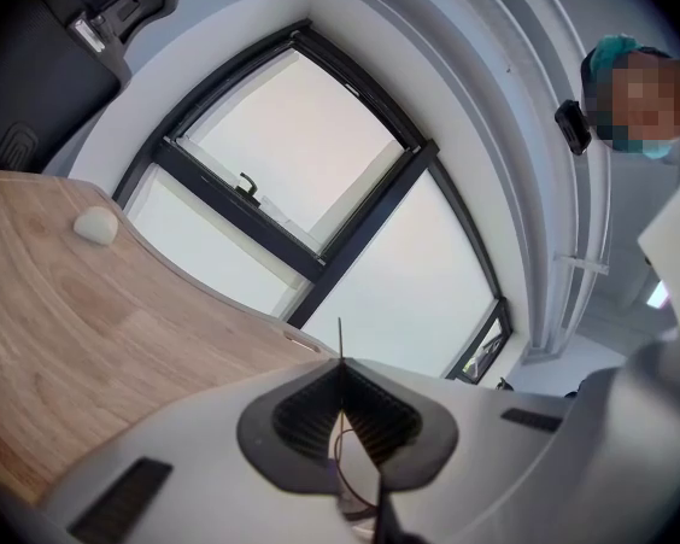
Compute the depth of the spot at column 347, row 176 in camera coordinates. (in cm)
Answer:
73.8
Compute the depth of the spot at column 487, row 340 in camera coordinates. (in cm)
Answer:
171.5
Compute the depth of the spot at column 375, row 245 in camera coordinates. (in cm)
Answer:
86.8
